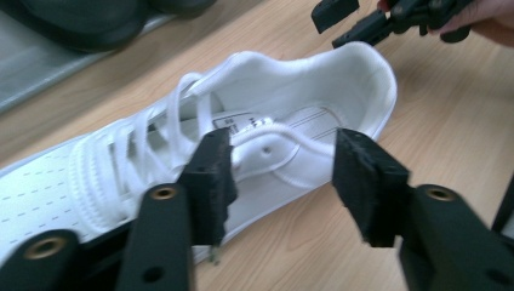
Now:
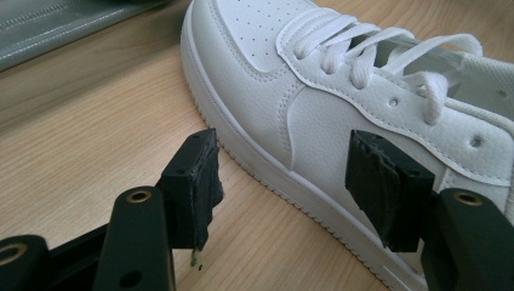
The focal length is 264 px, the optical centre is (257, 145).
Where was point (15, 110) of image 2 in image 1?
[1, 149]
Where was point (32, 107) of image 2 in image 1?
[14, 145]
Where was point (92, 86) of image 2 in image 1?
[60, 125]
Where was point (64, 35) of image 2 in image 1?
[39, 86]
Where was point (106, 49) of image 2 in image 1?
[72, 92]
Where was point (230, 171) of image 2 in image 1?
hidden
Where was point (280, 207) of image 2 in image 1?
hidden
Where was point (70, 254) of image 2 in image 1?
on the gripper
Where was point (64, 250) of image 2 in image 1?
on the gripper
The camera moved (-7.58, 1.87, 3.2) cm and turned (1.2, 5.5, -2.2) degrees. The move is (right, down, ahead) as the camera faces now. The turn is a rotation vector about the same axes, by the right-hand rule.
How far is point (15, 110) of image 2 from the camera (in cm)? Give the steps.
Match in image 1: (1, 149)
Lens distortion: small
Without the rotation = (1, 149) rotated by (-1.2, -5.5, 2.2) degrees = (-54, 144)
Disparity in x = -54 - 15 = -69 px
Pixels from centre = -54 - 257 = -311 px
Depth = (focal length · move right - pixels from centre · move ahead) / disparity = (264 · (-7.58) - (-311) · 3.2) / (-69) = (-2001.12 - (-995.2)) / (-69) = -1005.92 / (-69) = 14.6 cm
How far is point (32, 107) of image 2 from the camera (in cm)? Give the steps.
Match in image 1: (14, 145)
Lens distortion: small
Without the rotation = (14, 145) rotated by (-1.2, -5.5, 2.2) degrees = (-37, 140)
Disparity in x = -37 - 32 = -69 px
Pixels from centre = -37 - 257 = -294 px
Depth = (focal length · move right - pixels from centre · move ahead) / disparity = (264 · (-7.58) - (-294) · 3.2) / (-69) = (-2001.12 - (-940.8)) / (-69) = -1060.32 / (-69) = 15.4 cm
